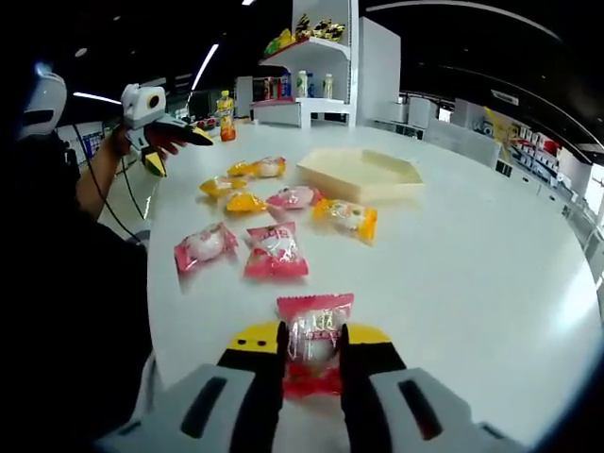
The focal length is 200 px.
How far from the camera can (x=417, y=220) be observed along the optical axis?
231 mm

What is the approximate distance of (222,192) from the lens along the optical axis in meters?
0.24

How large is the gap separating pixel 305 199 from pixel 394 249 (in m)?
0.12

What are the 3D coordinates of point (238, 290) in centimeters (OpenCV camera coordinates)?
(-5.6, 4.8, 14.3)

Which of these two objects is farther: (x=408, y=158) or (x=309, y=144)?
(x=309, y=144)

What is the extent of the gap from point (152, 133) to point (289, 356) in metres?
0.41

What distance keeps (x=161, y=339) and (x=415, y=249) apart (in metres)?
0.24

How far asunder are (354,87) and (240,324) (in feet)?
4.22

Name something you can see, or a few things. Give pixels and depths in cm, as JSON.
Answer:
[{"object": "white table", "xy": [472, 274], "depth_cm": 15.0}, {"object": "pink-wrapped marshmallow packet", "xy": [314, 333], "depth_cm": 9.1}]

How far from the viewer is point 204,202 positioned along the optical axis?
266mm

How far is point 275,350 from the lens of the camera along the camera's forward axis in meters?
0.07

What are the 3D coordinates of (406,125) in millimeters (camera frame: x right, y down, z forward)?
(1253, -1341, 2138)

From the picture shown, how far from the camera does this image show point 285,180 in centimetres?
32.7

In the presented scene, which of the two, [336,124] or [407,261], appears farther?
[336,124]

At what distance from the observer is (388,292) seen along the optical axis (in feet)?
0.47

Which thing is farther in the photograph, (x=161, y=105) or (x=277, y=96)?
(x=277, y=96)

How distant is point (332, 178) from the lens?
251 mm

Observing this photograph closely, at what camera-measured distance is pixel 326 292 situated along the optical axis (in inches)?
5.69
